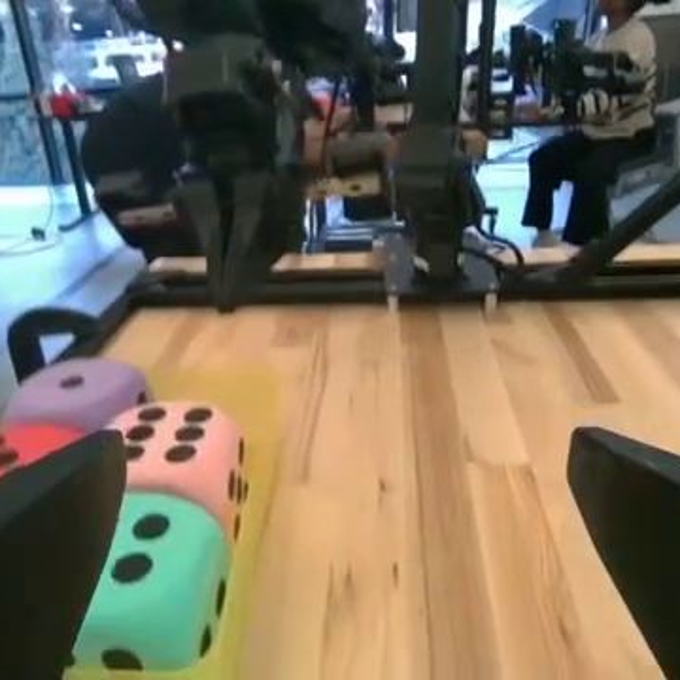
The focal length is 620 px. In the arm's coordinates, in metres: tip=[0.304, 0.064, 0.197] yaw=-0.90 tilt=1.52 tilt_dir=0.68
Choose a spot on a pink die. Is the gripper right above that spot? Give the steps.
Pink die: pixel (186, 450)
Spot straight below the gripper: below the image
Error right in the image ≈ -0.086 m
Error up in the image ≈ 0.193 m
Image right, in the arm's axes = (cos(yaw), sin(yaw)) = (cos(-0.90), sin(-0.90)) = (0.622, -0.783)
Image up, in the arm's axes = (-sin(yaw), cos(yaw)) = (0.783, 0.622)
Move = error right · image right + error up · image up = -0.086 · (0.622, -0.783) + 0.193 · (0.783, 0.622) = (0.098, 0.187) m
Target = tip + move = (0.304, 0.064) + (0.098, 0.187) = (0.402, 0.251) m
Distance to move = √(0.098² + 0.187²) = 0.211 m
Lined up (within 0.02 m)? 0.211 ≥ 0.02, so no
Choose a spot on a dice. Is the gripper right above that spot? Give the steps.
Dice: pixel (76, 395)
Spot straight below the gripper: below the image
Error right in the image ≈ -0.170 m
Error up in the image ≈ 0.263 m
Image right, in the arm's axes = (cos(yaw), sin(yaw)) = (cos(-0.90), sin(-0.90)) = (0.622, -0.783)
Image up, in the arm's axes = (-sin(yaw), cos(yaw)) = (0.783, 0.622)
Move = error right · image right + error up · image up = -0.170 · (0.622, -0.783) + 0.263 · (0.783, 0.622) = (0.100, 0.297) m
Target = tip + move = (0.304, 0.064) + (0.100, 0.297) = (0.404, 0.361) m
Distance to move = √(0.100² + 0.297²) = 0.313 m
Lined up (within 0.02 m)? 0.313 ≥ 0.02, so no
